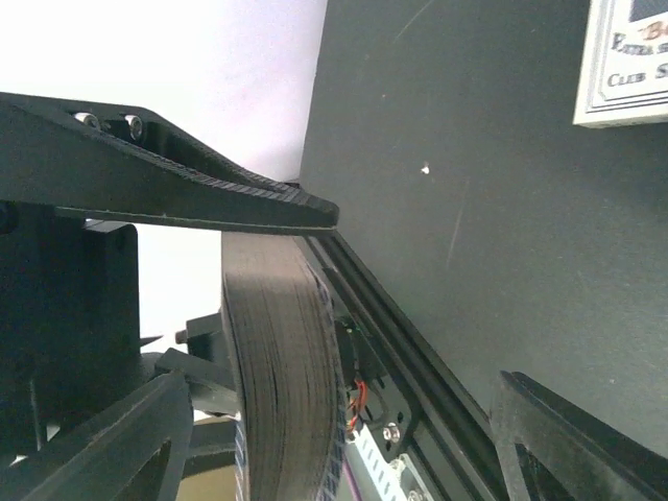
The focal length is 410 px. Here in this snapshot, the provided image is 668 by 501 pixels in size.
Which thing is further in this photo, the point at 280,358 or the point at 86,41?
the point at 86,41

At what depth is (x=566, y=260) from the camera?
198 mm

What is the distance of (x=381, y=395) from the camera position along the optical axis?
0.34 meters

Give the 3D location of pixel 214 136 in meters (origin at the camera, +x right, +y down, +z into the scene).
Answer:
(-0.154, -0.155, 0.545)

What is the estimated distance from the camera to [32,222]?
9.8cm

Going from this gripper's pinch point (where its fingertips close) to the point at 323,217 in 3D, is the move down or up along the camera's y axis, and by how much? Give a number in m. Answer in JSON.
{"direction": "up", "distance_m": 0.042}

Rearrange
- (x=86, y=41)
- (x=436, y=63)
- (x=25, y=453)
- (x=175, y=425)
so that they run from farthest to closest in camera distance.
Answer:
(x=86, y=41), (x=436, y=63), (x=25, y=453), (x=175, y=425)

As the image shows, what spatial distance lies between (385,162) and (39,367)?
0.29 metres

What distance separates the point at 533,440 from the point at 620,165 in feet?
0.49

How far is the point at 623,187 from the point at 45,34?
536 mm

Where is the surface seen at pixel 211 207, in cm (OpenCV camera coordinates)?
(-2.7, -1.0, 9.3)

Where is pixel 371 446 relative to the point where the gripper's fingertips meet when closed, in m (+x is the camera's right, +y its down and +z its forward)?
(0.035, 0.146, 0.279)

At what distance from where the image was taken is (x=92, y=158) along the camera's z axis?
83mm

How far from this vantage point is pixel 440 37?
0.28 m

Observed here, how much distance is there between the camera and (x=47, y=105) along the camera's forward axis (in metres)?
0.09

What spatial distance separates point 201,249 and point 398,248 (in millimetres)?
388

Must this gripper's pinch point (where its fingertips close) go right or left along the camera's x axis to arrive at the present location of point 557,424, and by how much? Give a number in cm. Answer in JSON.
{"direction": "right", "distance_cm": 3.5}

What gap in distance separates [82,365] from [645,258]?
211 millimetres

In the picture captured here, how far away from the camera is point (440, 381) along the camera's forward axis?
11.36 inches

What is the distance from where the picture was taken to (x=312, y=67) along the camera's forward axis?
1.772 feet

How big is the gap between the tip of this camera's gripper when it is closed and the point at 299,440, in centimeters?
2.2

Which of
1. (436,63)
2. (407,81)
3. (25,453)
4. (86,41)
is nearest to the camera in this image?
(25,453)

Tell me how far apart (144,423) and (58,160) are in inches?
2.13

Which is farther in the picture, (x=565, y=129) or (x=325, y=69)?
(x=325, y=69)

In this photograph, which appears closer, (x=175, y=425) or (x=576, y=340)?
(x=175, y=425)

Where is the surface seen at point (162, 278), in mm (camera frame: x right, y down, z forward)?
(-259, 41, 629)

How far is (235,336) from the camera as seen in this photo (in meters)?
0.07
